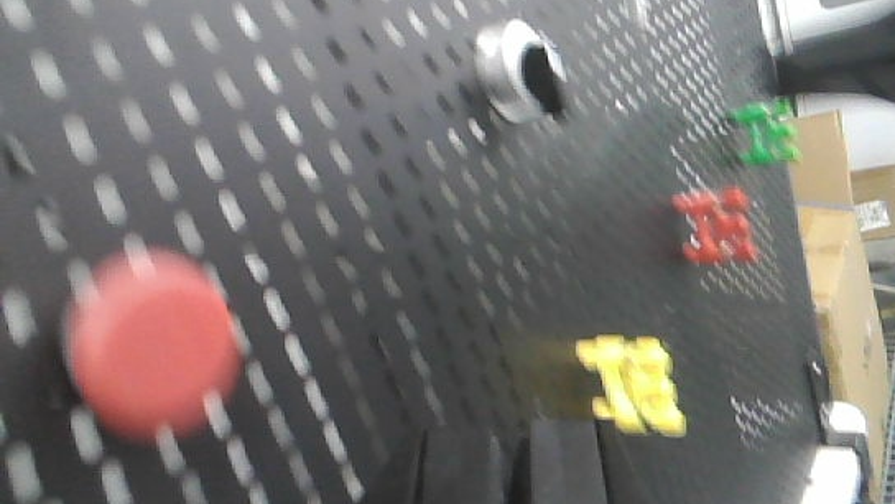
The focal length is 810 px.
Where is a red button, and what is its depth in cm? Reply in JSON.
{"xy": [152, 338], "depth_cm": 18.4}
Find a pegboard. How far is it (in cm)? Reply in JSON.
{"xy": [239, 91], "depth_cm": 22.8}
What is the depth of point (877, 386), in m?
1.668
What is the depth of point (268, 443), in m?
0.233
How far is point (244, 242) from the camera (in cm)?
22.7
